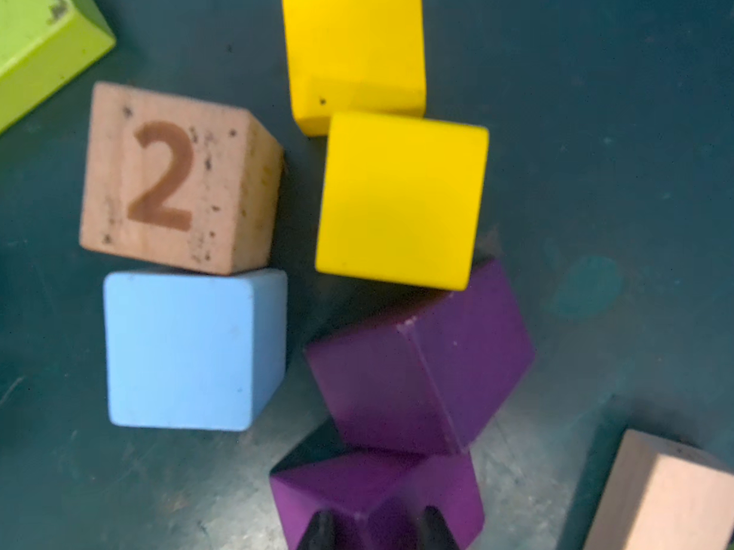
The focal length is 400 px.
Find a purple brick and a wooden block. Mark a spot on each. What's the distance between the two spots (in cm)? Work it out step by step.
Purple brick: at (417, 375), depth ≈ 8.2 cm
Wooden block: at (668, 512), depth ≈ 9.9 cm
Difference in the image plane ≈ 7.2 cm
Depth difference = 9.9 − 8.2 = 1.7 cm
Distance = √(difference in the image plane² + depth difference²) = √(7.2² + 1.7²) = 7.4 cm
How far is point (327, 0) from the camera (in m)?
0.08
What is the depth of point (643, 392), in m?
0.11
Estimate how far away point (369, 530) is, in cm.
8.5
